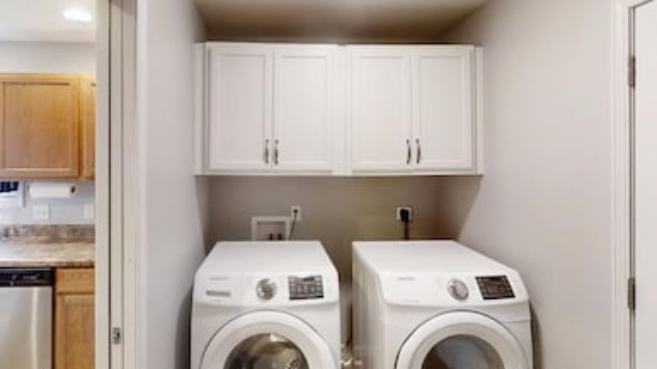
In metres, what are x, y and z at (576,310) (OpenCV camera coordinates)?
(0.95, 0.48, 1.76)

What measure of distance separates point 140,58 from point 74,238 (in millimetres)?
2191

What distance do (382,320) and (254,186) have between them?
4.37 ft

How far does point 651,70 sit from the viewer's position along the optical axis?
1.42 meters

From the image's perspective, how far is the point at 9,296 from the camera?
7.52 ft

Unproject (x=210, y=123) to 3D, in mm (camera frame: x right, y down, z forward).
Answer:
(-674, -349, 2237)

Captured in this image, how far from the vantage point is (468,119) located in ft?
8.13

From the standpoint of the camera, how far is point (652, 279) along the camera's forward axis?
1.46 metres

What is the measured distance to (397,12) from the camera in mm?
2460

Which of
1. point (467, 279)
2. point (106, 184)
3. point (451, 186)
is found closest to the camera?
point (106, 184)

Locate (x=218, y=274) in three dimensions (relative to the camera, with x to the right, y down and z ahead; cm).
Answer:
(-50, 40, 183)

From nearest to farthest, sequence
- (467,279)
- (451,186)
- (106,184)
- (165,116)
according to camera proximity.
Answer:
(106,184) → (165,116) → (467,279) → (451,186)

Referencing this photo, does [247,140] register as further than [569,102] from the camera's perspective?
Yes

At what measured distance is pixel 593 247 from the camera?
5.46 ft

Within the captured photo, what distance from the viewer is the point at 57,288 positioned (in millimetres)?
2347

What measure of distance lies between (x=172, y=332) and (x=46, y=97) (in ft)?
6.26

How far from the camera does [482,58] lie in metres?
2.45

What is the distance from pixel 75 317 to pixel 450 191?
8.17ft

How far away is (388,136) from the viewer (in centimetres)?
244

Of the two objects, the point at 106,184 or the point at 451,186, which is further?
the point at 451,186

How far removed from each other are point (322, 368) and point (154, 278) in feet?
2.66

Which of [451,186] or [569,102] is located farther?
[451,186]

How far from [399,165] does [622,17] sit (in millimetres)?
1220
